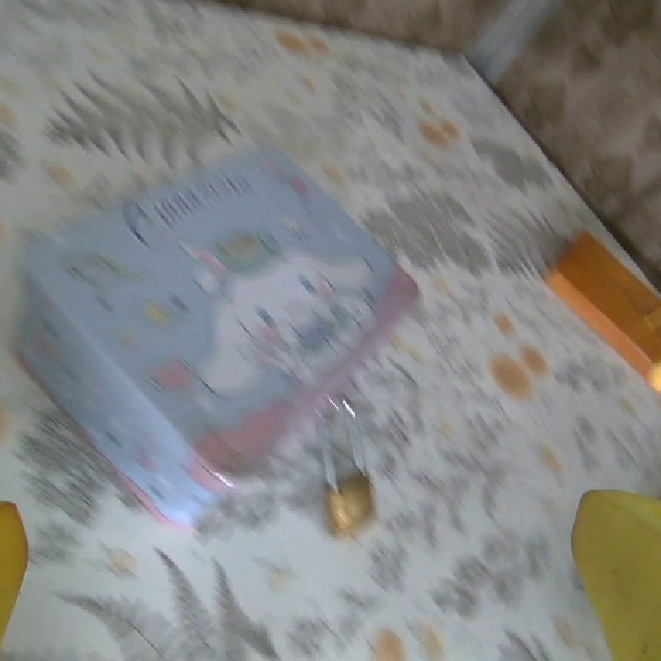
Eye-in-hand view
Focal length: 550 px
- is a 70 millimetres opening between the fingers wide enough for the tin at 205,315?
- no
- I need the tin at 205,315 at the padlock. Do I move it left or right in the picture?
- right
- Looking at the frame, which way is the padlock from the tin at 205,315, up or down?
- down
